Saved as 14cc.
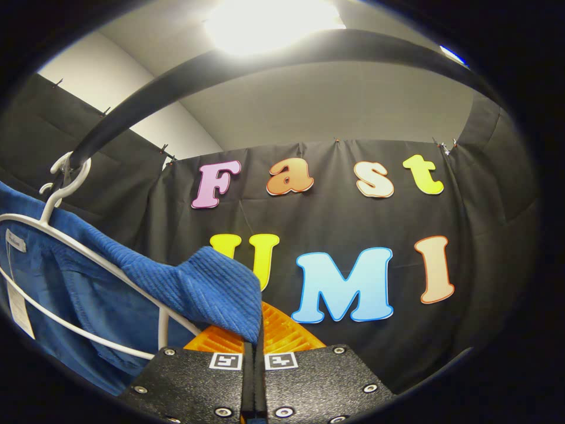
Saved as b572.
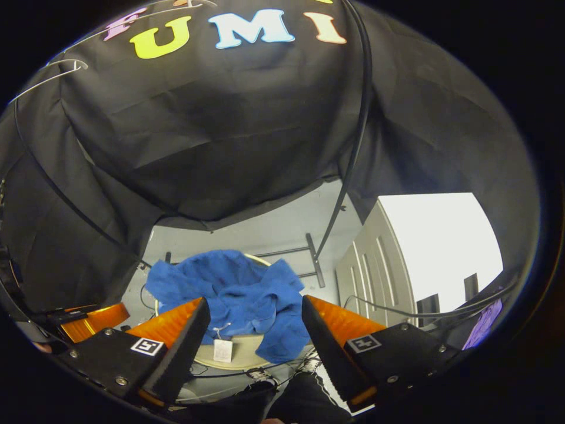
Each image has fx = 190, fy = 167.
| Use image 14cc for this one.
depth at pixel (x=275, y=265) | 67 cm |
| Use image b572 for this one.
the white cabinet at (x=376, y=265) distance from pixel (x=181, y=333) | 50 cm |
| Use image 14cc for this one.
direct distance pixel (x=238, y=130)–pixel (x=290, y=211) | 214 cm |
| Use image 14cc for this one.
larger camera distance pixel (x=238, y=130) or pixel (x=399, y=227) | pixel (x=238, y=130) |
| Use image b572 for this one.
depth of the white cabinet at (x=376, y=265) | 46 cm |
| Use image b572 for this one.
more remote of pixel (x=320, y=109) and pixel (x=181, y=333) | pixel (x=320, y=109) |
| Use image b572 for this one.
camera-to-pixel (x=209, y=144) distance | 76 cm |
